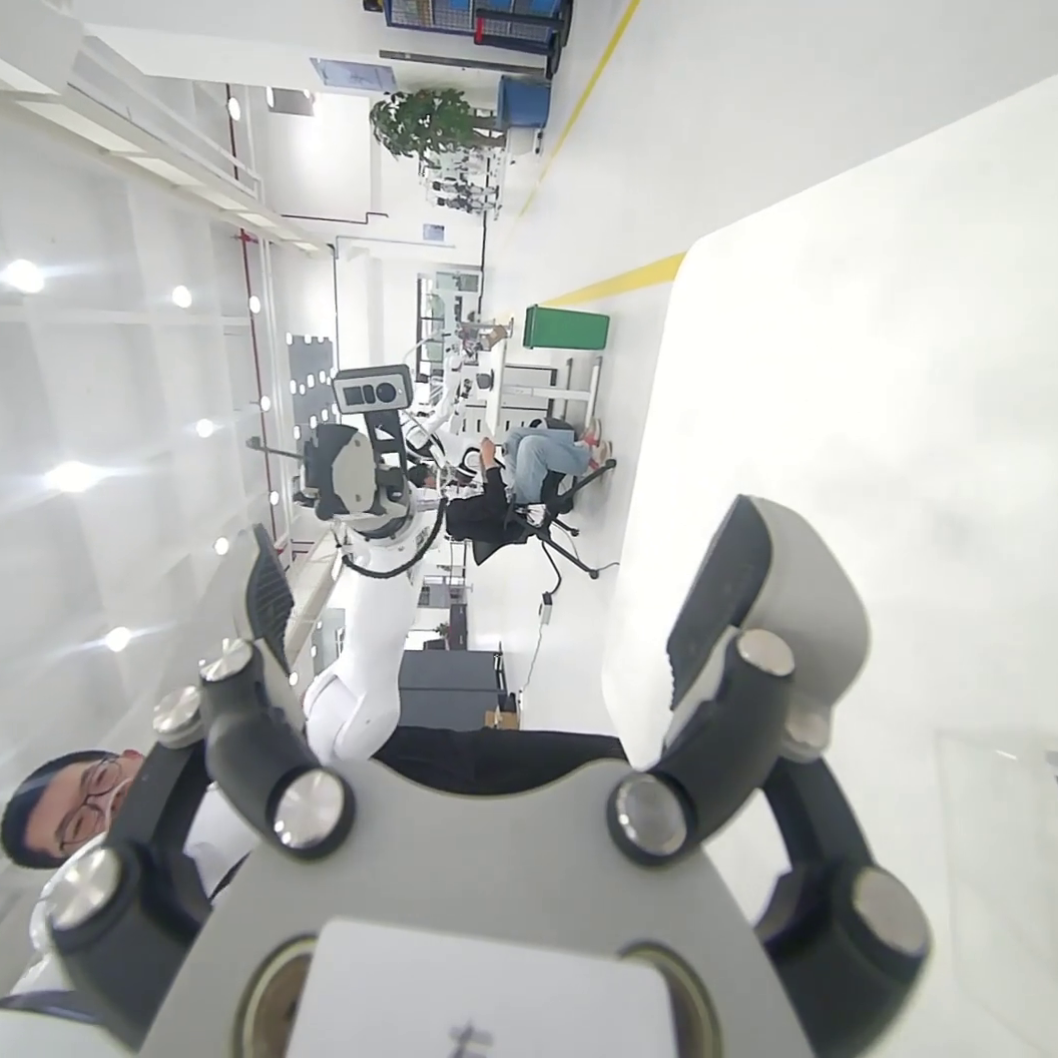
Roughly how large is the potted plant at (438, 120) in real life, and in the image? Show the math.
Real size ≈ 106.8 cm
Endpoints: (373, 132), (475, 114)
Size in the image = sqrt((475 - 373)^2 + (132 - 114)^2) = 104 px
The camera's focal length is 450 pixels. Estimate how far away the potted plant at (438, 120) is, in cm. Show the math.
Distance from the camera = focal length * real size / size in the image = 450 * 106.8 / 104 = 462.1 cm
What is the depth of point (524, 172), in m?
4.90
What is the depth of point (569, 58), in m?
3.58
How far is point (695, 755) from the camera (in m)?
0.06
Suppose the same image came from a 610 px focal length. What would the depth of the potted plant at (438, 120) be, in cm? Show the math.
Distance from the camera = focal length * real size / size in the image = 610 * 106.8 / 104 = 626.4 cm
